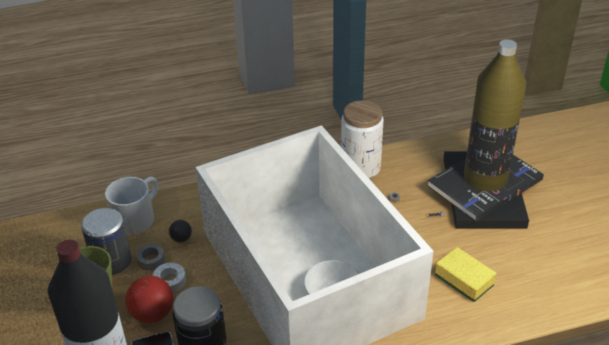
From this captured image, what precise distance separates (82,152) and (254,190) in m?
1.66

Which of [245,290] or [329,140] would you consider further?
[329,140]

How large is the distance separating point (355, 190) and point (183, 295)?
0.37m

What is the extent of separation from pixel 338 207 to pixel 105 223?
0.44 metres

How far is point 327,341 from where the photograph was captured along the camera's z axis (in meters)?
1.30

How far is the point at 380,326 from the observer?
53.08 inches

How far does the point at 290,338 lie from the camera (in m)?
1.25

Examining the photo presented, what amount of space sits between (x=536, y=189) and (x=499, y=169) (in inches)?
5.56

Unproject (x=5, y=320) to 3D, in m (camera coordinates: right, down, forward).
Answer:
(-0.527, 0.260, 1.417)

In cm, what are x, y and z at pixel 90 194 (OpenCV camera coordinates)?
(-75.8, 7.8, 285.3)

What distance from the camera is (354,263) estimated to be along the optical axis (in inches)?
59.09

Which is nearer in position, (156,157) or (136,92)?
(156,157)

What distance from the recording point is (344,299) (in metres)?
1.25

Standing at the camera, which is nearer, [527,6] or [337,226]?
[337,226]

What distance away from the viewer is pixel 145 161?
2988 millimetres

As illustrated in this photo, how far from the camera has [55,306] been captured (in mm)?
1145

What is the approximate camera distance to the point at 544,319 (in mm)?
1396
